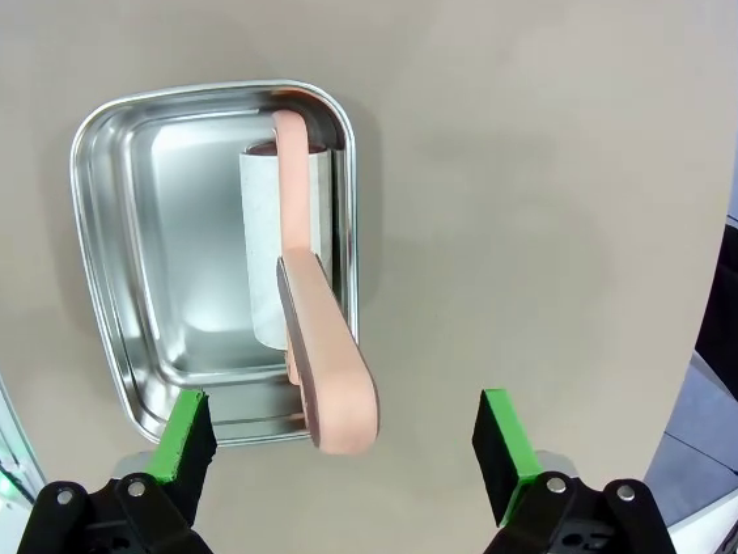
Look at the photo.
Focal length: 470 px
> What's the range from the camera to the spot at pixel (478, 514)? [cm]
39.8 centimeters
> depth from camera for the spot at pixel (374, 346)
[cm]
30.5 centimeters
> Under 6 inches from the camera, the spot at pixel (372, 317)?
no
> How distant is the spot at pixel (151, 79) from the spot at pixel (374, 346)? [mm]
210 millimeters
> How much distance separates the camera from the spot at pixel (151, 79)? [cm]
21.9 centimeters
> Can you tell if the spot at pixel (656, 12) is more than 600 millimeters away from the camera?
no
